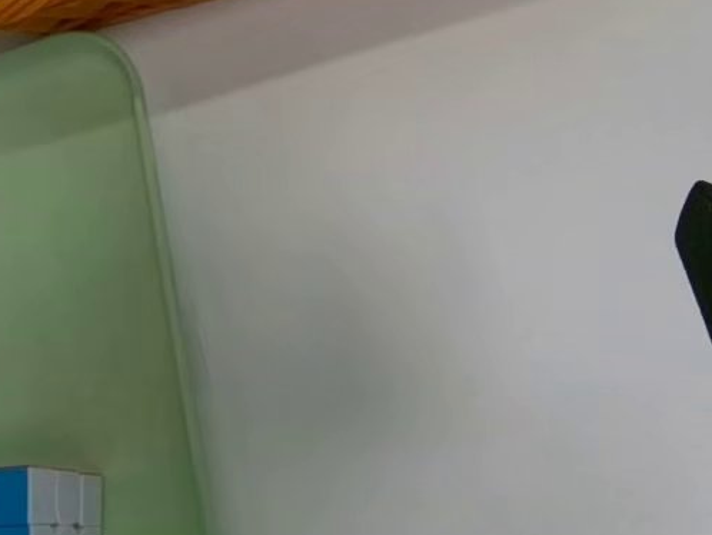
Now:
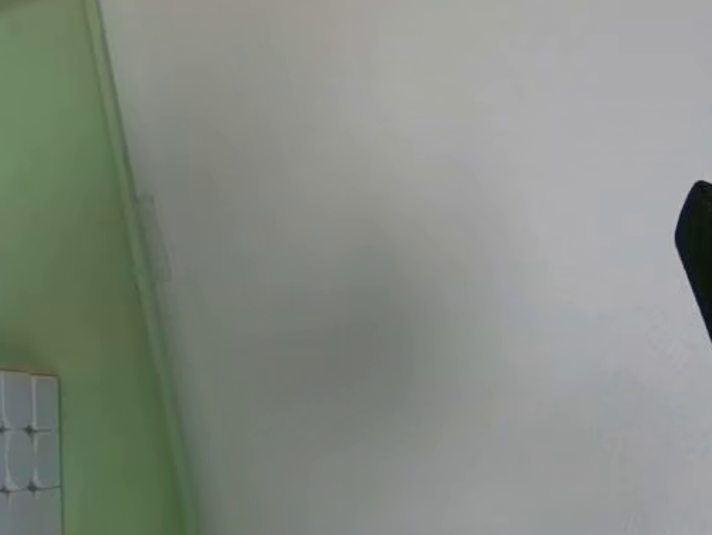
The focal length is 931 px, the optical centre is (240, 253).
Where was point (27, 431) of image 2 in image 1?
[75, 526]
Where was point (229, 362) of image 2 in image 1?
[261, 467]
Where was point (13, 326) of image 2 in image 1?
[65, 428]
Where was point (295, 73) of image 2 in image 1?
[327, 206]
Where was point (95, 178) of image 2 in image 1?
[142, 292]
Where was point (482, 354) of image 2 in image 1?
[493, 468]
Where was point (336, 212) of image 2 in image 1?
[362, 333]
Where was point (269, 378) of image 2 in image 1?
[298, 483]
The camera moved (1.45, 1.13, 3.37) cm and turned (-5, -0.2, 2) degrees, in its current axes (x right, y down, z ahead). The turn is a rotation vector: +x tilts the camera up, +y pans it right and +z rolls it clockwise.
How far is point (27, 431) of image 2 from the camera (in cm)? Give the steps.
In image 1: (75, 526)
Lens distortion: small
With the camera's turn undone = (75, 526) rotated by (5, 0.2, -2) degrees = (90, 445)
Parallax in x = 90 - 27 = 63 px
Pixels from centre = 90 - 240 = -150 px
Depth = (focal length * move right - pixels from centre * move ahead) / parallax = (931 * 1.45 - (-150) * 3.37) / 63 = (1349.95 - (-505.5)) / 63 = 1855.45 / 63 = 29.5 cm
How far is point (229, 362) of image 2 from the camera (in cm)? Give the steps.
In image 1: (261, 467)
Lens distortion: small
With the camera's turn undone = (261, 467) rotated by (5, 0.2, -2) degrees = (270, 382)
Parallax in x = 270 - 229 = 41 px
Pixels from centre = 270 - 240 = 30 px
Depth = (focal length * move right - pixels from centre * move ahead) / parallax = (931 * 1.45 - 30 * 3.37) / 41 = (1349.95 - 101.1) / 41 = 1248.85 / 41 = 30.5 cm
